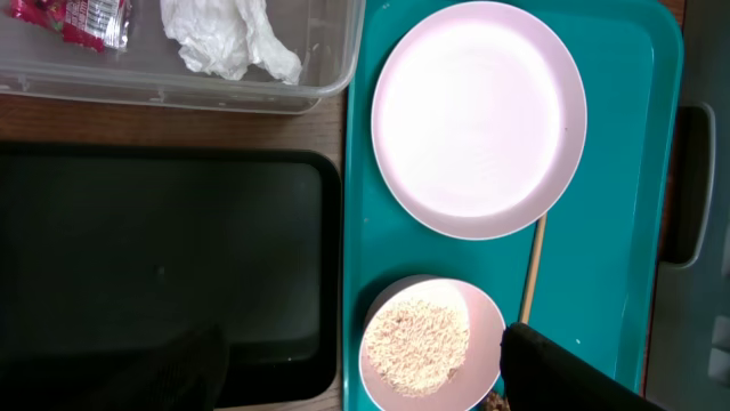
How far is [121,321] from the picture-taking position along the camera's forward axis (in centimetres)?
27.9

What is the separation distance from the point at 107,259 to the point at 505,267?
32.6 centimetres

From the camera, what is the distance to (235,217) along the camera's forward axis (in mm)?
286

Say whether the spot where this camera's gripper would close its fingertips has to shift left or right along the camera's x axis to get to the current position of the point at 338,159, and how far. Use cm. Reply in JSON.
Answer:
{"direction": "left", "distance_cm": 2.2}

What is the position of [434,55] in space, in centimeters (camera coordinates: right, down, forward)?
(5.4, -12.1, 29.5)

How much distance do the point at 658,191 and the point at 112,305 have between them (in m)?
0.48

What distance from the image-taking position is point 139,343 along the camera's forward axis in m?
0.28

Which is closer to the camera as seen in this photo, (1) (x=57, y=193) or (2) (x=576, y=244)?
(1) (x=57, y=193)

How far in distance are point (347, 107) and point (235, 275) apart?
0.16m

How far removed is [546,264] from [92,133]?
1.275 feet

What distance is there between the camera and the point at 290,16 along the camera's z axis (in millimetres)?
276

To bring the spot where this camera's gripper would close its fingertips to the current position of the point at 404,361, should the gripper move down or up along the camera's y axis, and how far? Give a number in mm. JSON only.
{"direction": "down", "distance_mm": 95}

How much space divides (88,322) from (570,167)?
0.41 meters

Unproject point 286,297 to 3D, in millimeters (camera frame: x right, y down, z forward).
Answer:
(-65, 74, 302)

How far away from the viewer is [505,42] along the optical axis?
0.31 metres

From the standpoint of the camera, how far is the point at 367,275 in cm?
31.4

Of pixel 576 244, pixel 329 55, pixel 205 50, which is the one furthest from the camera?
pixel 576 244

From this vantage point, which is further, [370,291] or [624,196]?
[624,196]

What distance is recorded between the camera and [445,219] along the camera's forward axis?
31.2cm

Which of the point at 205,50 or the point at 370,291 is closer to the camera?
the point at 205,50

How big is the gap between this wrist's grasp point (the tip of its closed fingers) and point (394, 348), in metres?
0.23

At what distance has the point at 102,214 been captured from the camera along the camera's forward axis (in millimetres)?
266

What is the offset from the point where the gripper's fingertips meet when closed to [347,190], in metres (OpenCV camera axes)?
(-0.014, -0.047, 0.194)

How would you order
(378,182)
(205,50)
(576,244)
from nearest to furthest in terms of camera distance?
(205,50) < (378,182) < (576,244)

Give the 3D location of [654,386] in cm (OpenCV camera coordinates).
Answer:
(30.3, 18.9, 38.6)

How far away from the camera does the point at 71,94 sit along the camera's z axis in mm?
251

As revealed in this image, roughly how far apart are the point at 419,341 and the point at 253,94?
9.18 inches
